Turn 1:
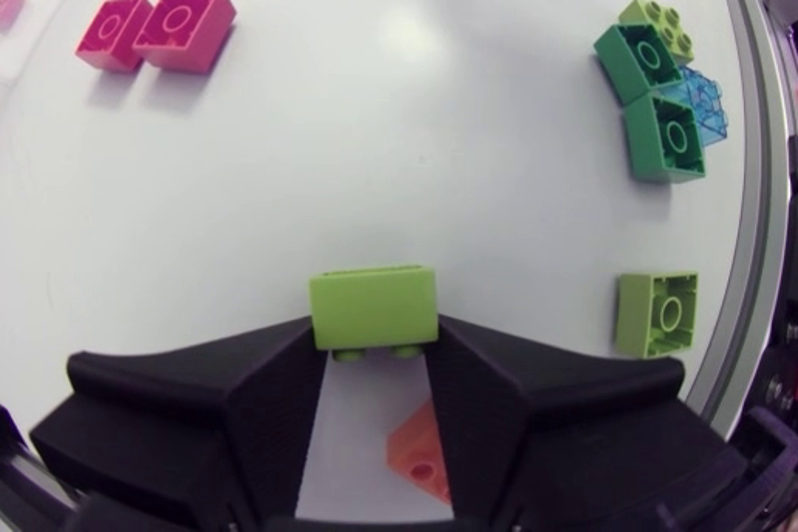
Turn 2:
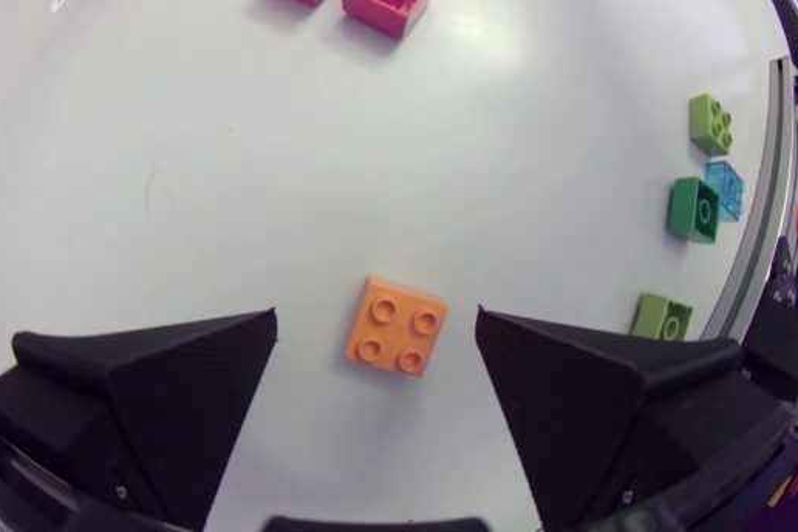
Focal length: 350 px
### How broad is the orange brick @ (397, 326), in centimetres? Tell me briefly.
The orange brick @ (397, 326) is approximately 3.2 centimeters in width.

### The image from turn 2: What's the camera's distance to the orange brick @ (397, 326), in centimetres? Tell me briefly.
In camera coordinates, the orange brick @ (397, 326) has a depth of 12.7 centimeters.

